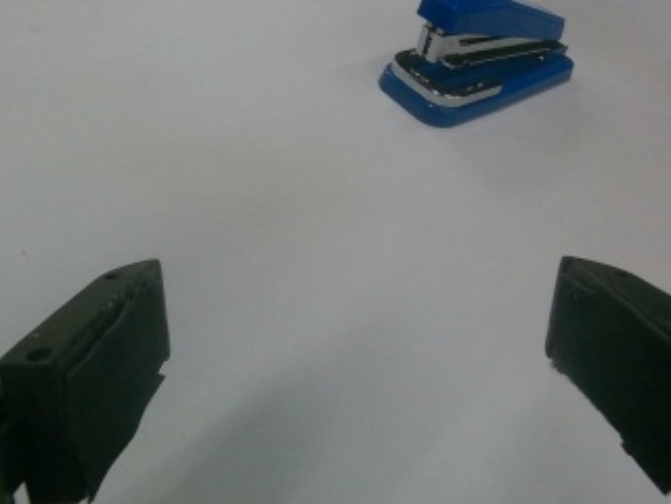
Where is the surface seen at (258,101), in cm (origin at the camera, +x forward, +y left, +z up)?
(24.4, 4.2, 8.1)

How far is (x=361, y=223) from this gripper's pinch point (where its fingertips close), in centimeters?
8.5

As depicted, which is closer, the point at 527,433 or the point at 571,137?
the point at 527,433

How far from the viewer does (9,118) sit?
0.208m

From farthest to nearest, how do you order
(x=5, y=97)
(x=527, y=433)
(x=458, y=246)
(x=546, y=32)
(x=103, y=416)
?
(x=546, y=32), (x=5, y=97), (x=458, y=246), (x=527, y=433), (x=103, y=416)

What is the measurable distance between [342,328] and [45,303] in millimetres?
103

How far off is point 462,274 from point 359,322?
0.050m

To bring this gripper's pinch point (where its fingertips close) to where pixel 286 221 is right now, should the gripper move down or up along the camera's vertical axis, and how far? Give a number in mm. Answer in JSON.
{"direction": "up", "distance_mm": 20}

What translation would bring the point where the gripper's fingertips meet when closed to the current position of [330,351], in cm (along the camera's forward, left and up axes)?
(4.1, 0.6, -2.6)

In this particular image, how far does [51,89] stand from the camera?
226 mm

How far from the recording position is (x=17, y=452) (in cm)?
6.0

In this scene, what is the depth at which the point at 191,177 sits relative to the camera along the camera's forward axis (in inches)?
7.84

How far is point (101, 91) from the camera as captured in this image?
0.758 ft

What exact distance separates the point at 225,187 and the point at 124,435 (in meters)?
0.138

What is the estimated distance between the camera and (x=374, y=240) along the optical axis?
191mm

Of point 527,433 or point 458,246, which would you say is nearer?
point 527,433

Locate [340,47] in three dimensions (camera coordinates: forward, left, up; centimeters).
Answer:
(29.6, -0.3, 13.3)

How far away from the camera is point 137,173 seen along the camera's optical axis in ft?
0.644

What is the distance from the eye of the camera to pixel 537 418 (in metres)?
0.151

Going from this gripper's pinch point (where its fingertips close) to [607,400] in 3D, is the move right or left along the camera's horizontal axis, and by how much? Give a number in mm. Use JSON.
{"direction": "right", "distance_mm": 43}

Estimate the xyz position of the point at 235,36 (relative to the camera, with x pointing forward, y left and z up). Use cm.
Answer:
(28.7, 6.4, 13.7)

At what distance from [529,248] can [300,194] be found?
0.102 m

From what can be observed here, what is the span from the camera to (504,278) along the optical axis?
188 millimetres

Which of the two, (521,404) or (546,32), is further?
(546,32)

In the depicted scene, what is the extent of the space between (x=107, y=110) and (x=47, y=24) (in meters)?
0.101

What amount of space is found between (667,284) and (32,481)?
9.06 inches

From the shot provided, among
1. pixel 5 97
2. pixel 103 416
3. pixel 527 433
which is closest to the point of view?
pixel 103 416
